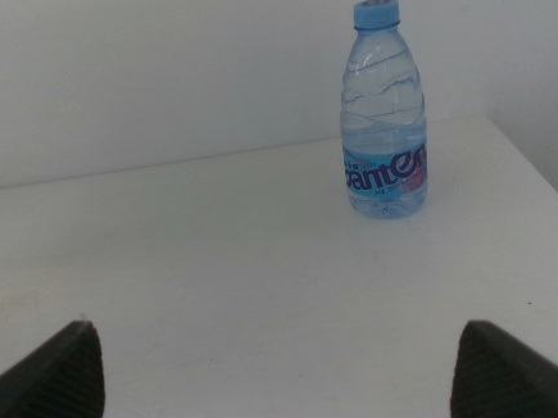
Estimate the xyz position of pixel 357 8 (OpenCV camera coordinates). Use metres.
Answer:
(0.055, -0.143, 0.420)

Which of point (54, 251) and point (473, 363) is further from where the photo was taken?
point (54, 251)

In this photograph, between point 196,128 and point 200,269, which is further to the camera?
point 196,128

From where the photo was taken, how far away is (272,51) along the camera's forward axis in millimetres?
581

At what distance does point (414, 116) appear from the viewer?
444 millimetres

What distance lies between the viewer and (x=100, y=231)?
521 mm

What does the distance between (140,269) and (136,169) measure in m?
0.207

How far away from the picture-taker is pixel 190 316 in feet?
1.306

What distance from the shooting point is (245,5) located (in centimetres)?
55.8

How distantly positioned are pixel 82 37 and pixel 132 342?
33.1 centimetres

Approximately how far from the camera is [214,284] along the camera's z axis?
427mm

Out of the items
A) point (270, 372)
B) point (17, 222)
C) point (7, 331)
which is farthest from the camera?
point (17, 222)

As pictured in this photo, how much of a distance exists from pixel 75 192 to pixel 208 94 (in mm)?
176

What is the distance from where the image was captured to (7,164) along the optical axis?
0.626m

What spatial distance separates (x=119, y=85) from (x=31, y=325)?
27.7cm

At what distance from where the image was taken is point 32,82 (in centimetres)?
58.2

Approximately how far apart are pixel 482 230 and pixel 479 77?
0.737 feet

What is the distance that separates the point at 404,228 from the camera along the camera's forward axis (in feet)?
1.514

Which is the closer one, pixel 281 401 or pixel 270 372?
pixel 281 401

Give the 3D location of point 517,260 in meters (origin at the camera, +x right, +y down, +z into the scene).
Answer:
(0.162, 0.035, 0.408)

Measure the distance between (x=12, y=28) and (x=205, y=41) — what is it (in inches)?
7.47

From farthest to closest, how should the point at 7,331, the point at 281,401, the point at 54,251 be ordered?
the point at 54,251, the point at 7,331, the point at 281,401

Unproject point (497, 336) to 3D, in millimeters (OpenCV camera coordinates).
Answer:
(40, 23, 109)
